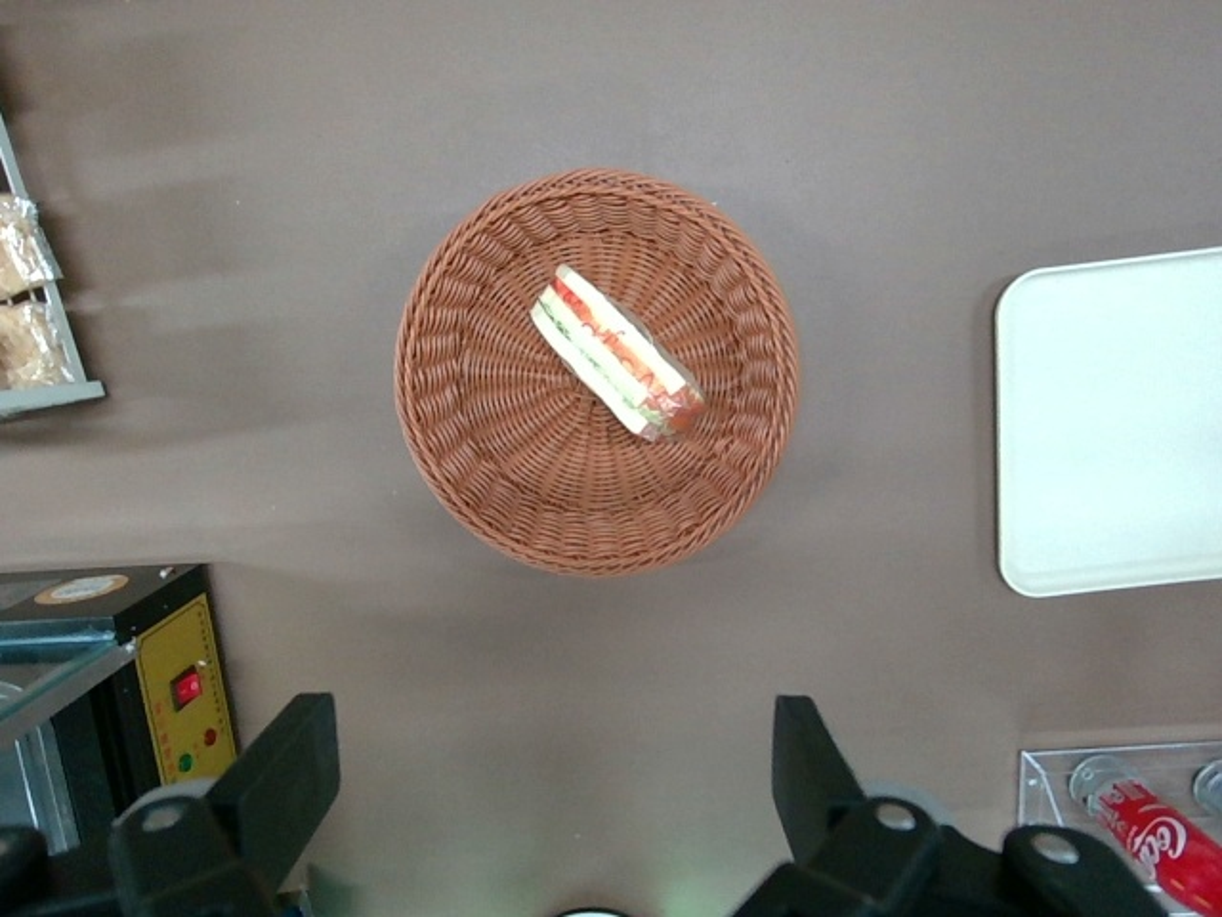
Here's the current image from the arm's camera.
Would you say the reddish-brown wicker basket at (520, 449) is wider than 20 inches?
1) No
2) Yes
1
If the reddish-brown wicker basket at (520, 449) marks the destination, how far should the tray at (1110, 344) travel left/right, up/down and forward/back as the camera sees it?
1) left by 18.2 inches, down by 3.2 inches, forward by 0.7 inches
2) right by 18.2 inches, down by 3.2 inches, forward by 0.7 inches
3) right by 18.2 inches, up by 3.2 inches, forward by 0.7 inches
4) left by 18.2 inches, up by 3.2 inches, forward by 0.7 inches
1
